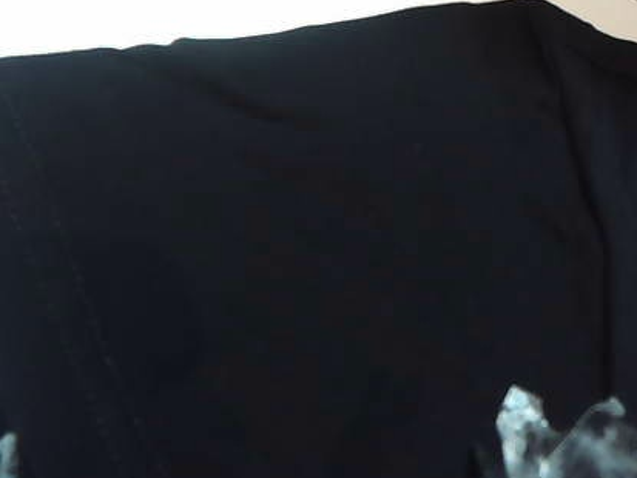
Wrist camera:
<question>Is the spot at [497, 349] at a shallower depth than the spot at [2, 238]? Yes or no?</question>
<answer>No</answer>
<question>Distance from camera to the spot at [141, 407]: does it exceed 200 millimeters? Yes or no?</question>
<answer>No</answer>
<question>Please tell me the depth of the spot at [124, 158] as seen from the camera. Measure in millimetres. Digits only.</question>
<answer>134</answer>
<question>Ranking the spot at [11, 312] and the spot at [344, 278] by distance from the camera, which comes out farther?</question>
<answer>spot at [344, 278]</answer>
